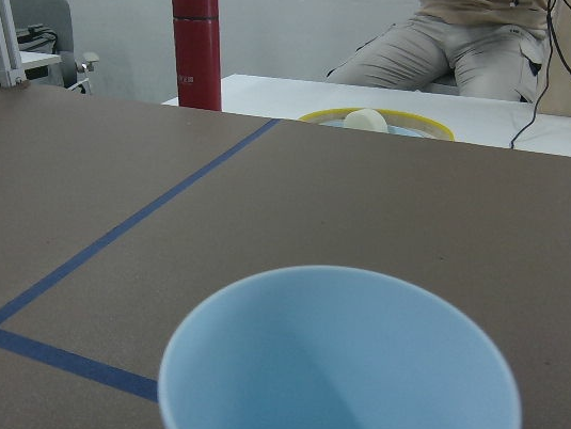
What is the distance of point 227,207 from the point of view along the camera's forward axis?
1.223 ft

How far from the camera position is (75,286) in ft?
0.921

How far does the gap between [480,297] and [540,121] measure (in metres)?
0.818

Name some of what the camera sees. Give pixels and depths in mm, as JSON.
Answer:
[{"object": "seated person", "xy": [471, 19], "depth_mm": 1352}, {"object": "red bottle", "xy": [195, 51], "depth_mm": 691}, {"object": "yellow bowl", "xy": [421, 124], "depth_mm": 732}]

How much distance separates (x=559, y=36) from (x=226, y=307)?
3.430ft

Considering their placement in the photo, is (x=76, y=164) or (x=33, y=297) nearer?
(x=33, y=297)

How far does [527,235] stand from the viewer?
342 mm

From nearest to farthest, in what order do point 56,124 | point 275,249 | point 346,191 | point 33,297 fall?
point 33,297 → point 275,249 → point 346,191 → point 56,124

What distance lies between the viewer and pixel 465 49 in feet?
4.461

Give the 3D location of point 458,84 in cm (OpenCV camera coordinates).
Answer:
(46.3, -34.7, 133.2)

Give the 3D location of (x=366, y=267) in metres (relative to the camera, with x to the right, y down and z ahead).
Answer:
(0.049, 0.032, 0.303)

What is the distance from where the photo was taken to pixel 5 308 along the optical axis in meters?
0.261

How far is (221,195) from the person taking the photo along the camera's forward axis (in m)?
0.392

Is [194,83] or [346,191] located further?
[194,83]

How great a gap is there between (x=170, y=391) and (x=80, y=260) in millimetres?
221

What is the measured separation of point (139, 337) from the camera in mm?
244

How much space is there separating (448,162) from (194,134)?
0.850ft

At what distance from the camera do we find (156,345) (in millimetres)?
239
